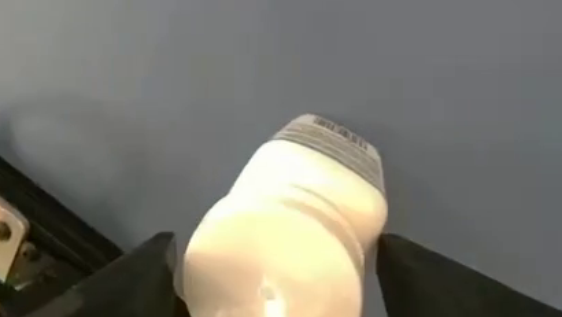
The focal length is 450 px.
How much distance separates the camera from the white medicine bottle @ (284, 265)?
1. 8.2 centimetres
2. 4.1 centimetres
1
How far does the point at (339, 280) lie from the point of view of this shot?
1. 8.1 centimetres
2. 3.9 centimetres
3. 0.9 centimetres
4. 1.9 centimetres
1
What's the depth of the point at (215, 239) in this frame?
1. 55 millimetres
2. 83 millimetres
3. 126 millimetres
2
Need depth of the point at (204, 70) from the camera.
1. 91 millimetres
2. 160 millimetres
2
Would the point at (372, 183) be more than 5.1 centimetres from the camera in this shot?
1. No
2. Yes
2
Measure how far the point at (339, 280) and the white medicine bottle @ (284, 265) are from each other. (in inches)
0.4 inches
